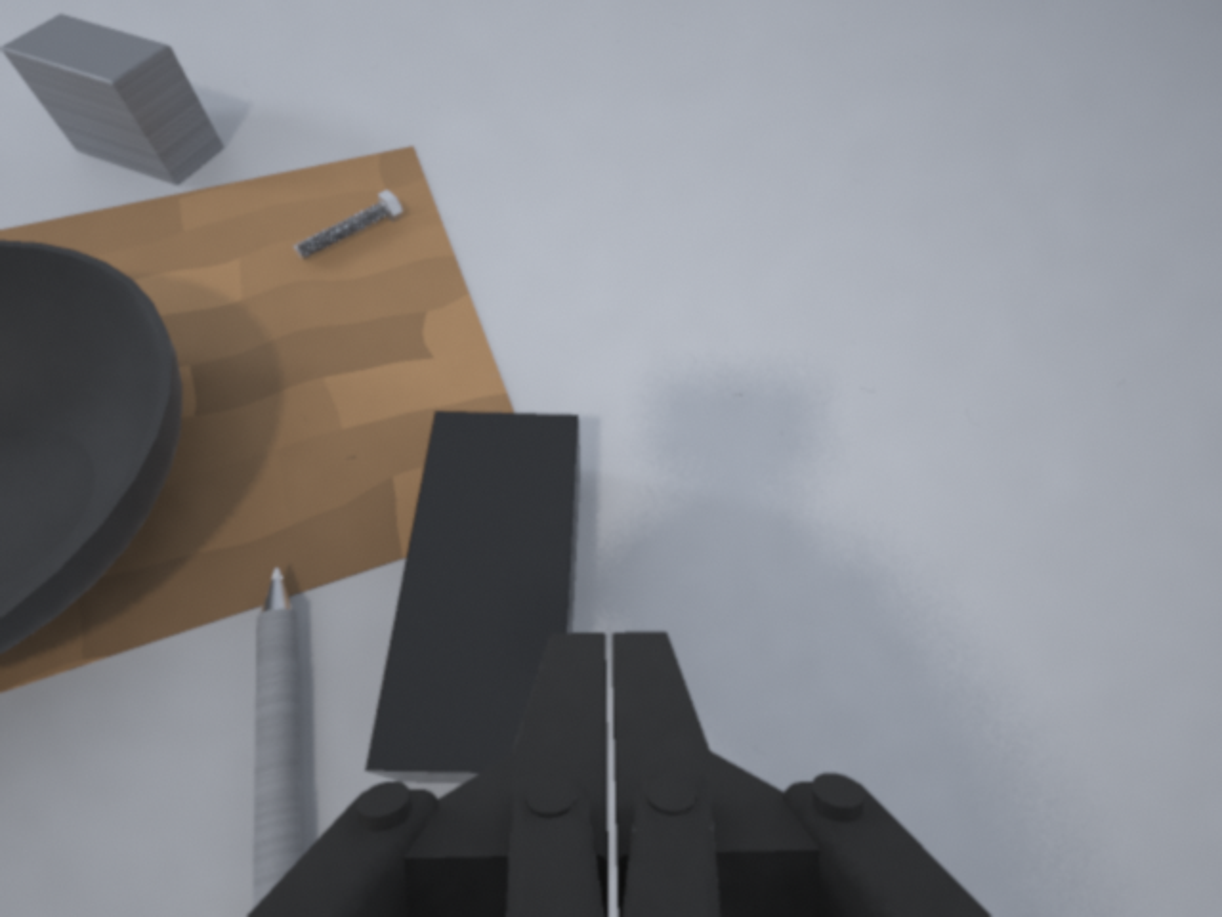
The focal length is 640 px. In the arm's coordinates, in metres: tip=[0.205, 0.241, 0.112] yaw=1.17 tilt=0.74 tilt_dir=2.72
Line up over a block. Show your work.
Block: pixel (478, 593)
Where the gripper would land if lowered vertically: (602, 761)
Gap right in the picture ~ -0.036 m
Gap up in the picture ~ 0.041 m
Picture right, in the arm's axes = (cos(yaw), sin(yaw)) = (cos(1.17), sin(1.17)) = (0.390, 0.921)
Picture up, in the arm's axes = (-sin(yaw), cos(yaw)) = (-0.921, 0.390)
Move = gap right * picture right + gap up * picture up = -0.036 * (0.390, 0.921) + 0.041 * (-0.921, 0.390) = (-0.052, -0.017) m
New position = tip + move = (0.205, 0.241) + (-0.052, -0.017) = (0.153, 0.224) m
Distance to move = sqrt((-0.052)**2 + (-0.017)**2) = 0.055 m
Already lined up (within 0.02 m)? 0.055 >= 0.02, so no
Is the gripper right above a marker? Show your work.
Marker: pixel (275, 742)
Where the gripper would land if lowered vertically: (602, 761)
Gap right in the picture ~ -0.096 m
Gap up in the picture ~ 0.005 m
Picture right, in the arm's axes = (cos(yaw), sin(yaw)) = (cos(1.17), sin(1.17)) = (0.390, 0.921)
Picture up, in the arm's axes = (-sin(yaw), cos(yaw)) = (-0.921, 0.390)
Move = gap right * picture right + gap up * picture up = -0.096 * (0.390, 0.921) + 0.005 * (-0.921, 0.390) = (-0.042, -0.086) m
New position = tip + move = (0.205, 0.241) + (-0.042, -0.086) = (0.163, 0.155) m
Distance to move = sqrt((-0.042)**2 + (-0.086)**2) = 0.096 m
Lined up (within 0.02 m)? 0.096 >= 0.02, so no
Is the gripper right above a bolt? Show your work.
Bolt: pixel (352, 226)
Where the gripper would land if lowered vertically: (602, 761)
Gap right in the picture ~ -0.119 m
Gap up in the picture ~ 0.235 m
Picture right, in the arm's axes = (cos(yaw), sin(yaw)) = (cos(1.17), sin(1.17)) = (0.390, 0.921)
Picture up, in the arm's axes = (-sin(yaw), cos(yaw)) = (-0.921, 0.390)
Move = gap right * picture right + gap up * picture up = -0.119 * (0.390, 0.921) + 0.235 * (-0.921, 0.390) = (-0.263, -0.018) m
New position = tip + move = (0.205, 0.241) + (-0.263, -0.018) = (-0.058, 0.223) m
Distance to move = sqrt((-0.263)**2 + (-0.018)**2) = 0.264 m
Lined up (within 0.02 m)? 0.264 >= 0.02, so no
